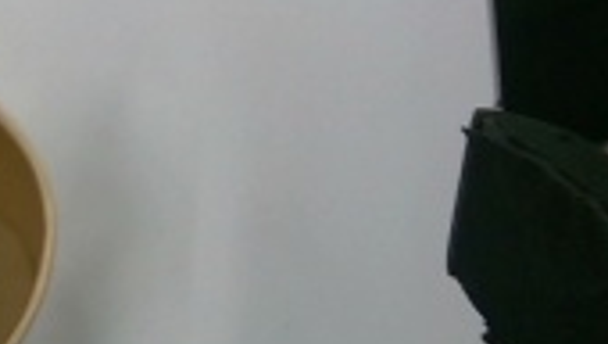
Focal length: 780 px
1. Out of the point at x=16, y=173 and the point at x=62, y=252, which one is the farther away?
The point at x=62, y=252
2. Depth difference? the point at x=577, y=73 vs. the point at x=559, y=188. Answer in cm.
~19 centimeters
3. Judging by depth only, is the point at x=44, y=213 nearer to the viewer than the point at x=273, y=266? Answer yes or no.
Yes
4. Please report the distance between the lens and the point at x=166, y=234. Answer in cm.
~24 centimeters
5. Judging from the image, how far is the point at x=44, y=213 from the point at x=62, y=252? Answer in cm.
~7 centimeters
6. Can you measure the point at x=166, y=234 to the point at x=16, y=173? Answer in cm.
~7 centimeters
